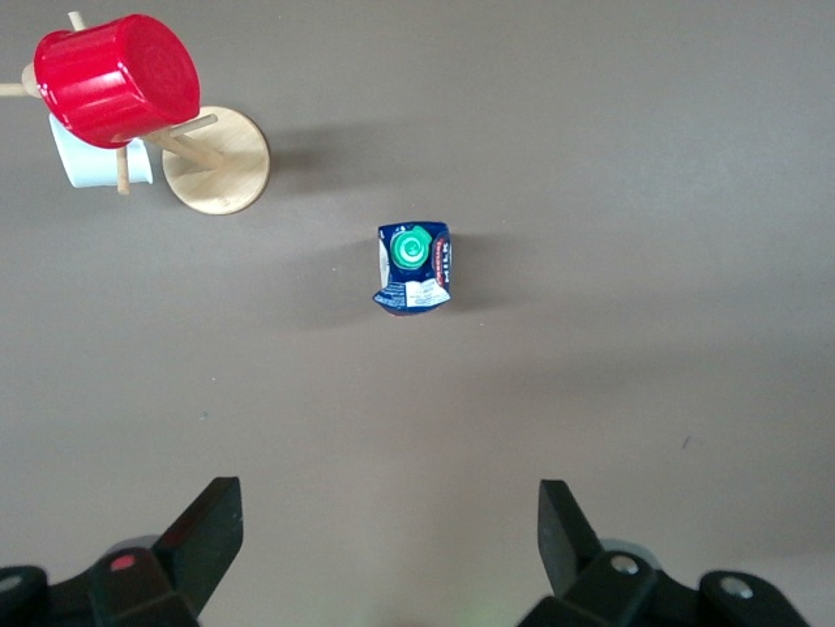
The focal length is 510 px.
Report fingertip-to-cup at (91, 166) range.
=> ~442 millimetres
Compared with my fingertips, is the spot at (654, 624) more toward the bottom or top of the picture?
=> bottom
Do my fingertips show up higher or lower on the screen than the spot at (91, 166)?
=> lower
